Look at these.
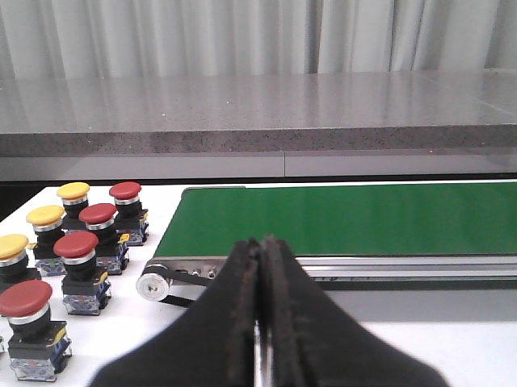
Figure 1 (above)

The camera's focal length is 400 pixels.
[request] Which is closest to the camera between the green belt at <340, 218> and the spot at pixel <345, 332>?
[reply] The spot at pixel <345, 332>
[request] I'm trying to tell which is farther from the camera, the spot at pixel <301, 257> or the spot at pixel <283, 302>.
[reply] The spot at pixel <301, 257>
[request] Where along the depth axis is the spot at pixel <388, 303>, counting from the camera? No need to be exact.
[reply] 39 centimeters
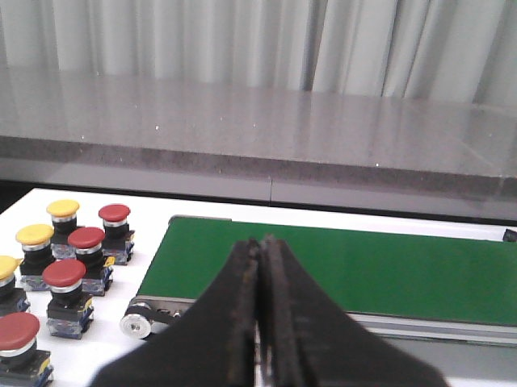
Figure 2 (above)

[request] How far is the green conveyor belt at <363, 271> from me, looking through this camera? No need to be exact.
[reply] 43 centimeters
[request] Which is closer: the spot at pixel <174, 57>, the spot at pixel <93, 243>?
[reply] The spot at pixel <93, 243>
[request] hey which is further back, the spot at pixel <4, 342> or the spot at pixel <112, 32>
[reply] The spot at pixel <112, 32>
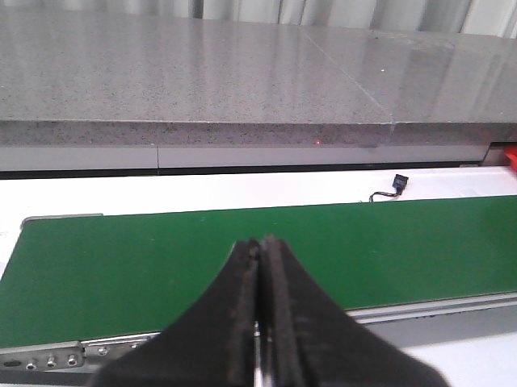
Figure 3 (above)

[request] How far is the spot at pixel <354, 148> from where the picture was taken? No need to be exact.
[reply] 68 centimeters
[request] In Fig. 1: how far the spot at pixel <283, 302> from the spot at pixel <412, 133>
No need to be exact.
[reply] 61 centimeters
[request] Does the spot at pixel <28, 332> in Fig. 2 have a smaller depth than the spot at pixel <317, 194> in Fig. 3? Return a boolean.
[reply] True
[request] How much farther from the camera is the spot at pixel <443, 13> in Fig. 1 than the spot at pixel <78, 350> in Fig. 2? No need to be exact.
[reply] 77 centimeters
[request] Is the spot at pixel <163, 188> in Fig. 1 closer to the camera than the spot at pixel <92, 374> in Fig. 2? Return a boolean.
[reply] False
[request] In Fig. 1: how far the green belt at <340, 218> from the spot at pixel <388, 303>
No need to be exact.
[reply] 9 centimeters
